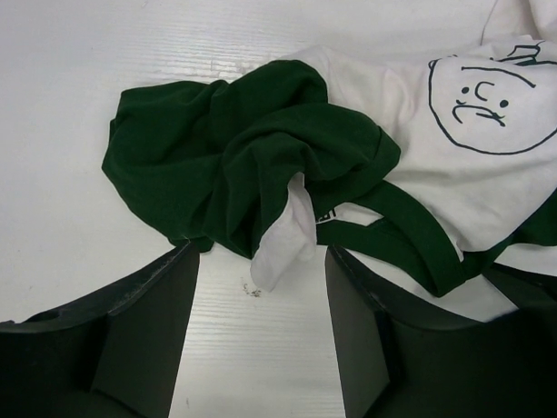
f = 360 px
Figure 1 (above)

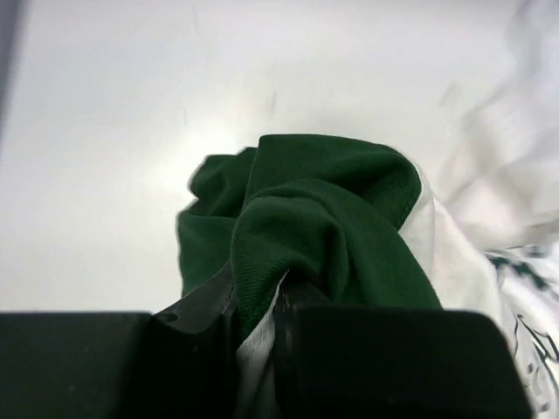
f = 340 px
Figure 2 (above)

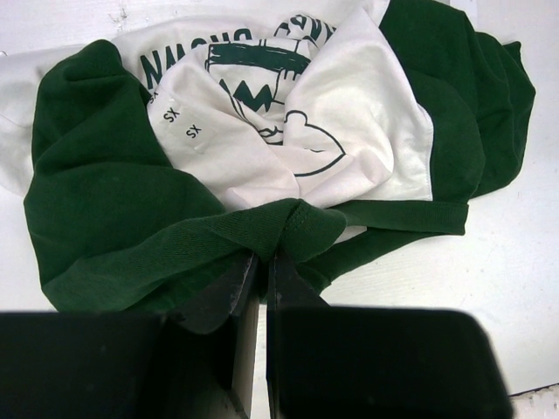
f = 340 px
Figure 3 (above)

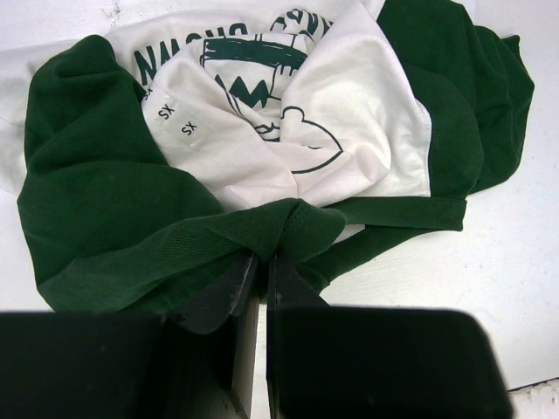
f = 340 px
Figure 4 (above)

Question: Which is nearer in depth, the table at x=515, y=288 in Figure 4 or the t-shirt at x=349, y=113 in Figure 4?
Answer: the t-shirt

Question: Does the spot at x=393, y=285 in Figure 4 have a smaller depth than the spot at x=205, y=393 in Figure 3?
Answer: nope

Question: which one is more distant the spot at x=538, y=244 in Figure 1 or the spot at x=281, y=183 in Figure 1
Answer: the spot at x=538, y=244 in Figure 1

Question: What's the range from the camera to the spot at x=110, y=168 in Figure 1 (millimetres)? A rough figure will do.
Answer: about 264 mm

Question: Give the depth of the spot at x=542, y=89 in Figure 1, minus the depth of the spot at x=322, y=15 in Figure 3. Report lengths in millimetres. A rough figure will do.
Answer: -61 mm

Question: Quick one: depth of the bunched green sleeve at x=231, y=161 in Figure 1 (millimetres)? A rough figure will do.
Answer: about 223 mm

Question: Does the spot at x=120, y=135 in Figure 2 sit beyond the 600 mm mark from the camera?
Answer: nope

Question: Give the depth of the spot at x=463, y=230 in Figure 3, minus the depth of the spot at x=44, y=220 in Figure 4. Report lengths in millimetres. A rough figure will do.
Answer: 56 mm

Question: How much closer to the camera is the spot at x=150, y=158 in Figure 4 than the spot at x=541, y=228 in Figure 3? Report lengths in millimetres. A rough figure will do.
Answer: 123 mm

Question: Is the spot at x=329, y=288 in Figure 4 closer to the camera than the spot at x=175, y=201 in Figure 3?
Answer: nope

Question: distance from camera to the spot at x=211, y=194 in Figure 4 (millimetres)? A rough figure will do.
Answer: about 236 mm

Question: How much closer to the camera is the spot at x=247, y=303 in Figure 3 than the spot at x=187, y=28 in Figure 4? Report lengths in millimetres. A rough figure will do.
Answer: 156 mm

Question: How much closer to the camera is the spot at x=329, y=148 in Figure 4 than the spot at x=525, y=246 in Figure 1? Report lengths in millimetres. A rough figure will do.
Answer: 61 mm

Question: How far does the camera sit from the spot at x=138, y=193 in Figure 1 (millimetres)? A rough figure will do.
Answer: about 259 mm

